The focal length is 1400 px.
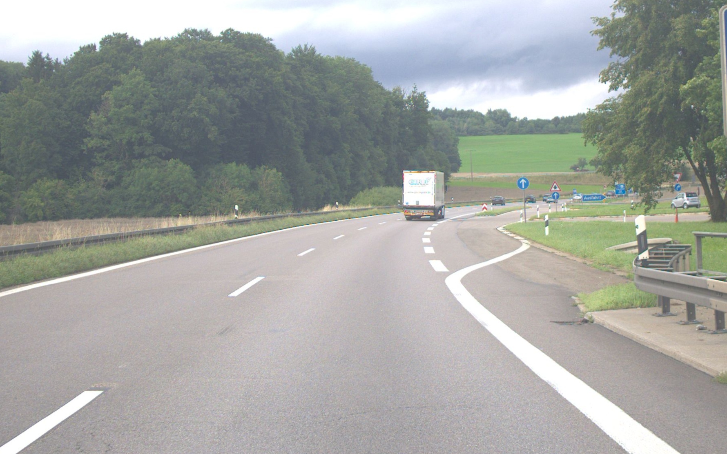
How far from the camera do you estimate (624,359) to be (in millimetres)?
13796

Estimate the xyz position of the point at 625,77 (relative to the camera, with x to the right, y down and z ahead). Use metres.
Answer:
(13.92, -7.89, 74.23)

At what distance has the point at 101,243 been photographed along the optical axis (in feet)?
111

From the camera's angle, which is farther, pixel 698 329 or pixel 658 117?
pixel 658 117

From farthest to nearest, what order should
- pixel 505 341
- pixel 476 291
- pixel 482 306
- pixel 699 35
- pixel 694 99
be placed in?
pixel 694 99, pixel 699 35, pixel 476 291, pixel 482 306, pixel 505 341

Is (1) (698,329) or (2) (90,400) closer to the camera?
(2) (90,400)

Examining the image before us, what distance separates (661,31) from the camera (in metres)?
70.7

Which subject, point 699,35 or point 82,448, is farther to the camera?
point 699,35

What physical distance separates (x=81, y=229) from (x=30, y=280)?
717 cm

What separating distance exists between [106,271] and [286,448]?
22078 mm

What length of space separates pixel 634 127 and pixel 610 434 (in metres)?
65.8

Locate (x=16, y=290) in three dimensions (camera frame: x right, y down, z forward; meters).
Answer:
(-5.92, 1.07, 23.84)

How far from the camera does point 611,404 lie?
35.1 feet

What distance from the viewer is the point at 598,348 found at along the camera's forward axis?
49.3ft

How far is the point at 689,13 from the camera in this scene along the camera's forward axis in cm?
7185

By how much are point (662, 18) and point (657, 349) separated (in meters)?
59.6

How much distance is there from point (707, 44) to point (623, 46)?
6358 millimetres

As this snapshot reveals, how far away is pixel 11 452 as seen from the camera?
330 inches

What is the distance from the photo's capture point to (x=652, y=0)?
69914mm

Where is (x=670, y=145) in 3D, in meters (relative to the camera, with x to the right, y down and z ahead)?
(15.55, -4.13, 70.79)

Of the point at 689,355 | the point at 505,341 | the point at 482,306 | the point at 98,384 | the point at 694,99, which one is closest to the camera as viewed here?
the point at 98,384

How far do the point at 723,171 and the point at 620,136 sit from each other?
5.92m

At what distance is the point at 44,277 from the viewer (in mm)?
26644
